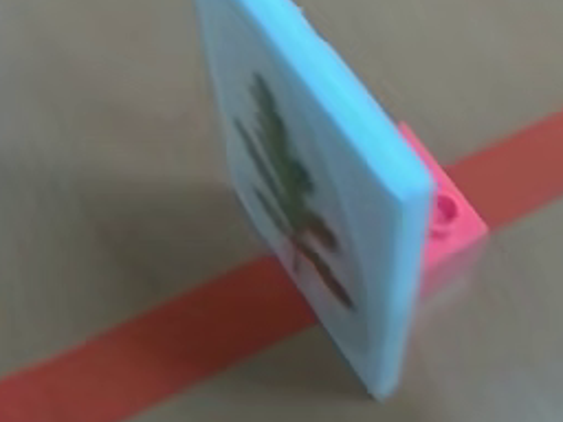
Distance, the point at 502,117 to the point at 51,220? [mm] 115 mm
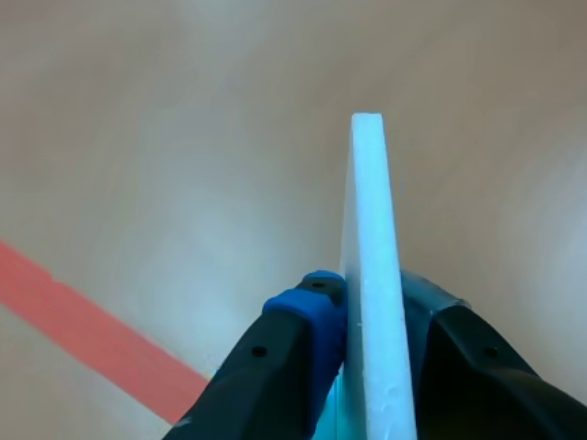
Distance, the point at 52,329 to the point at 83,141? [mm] 108 mm
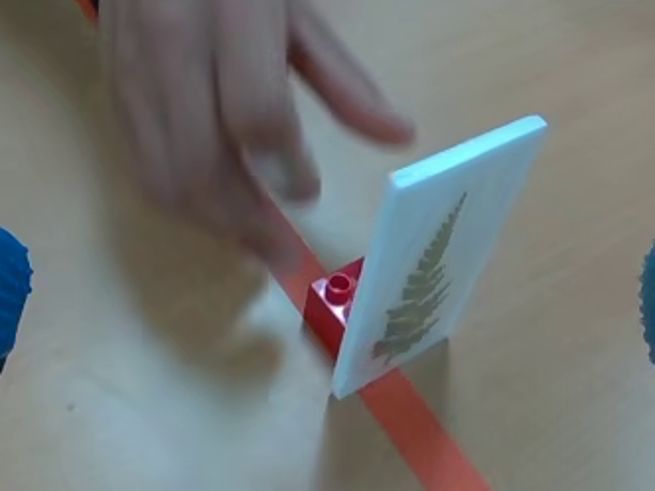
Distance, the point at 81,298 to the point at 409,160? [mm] 155 mm
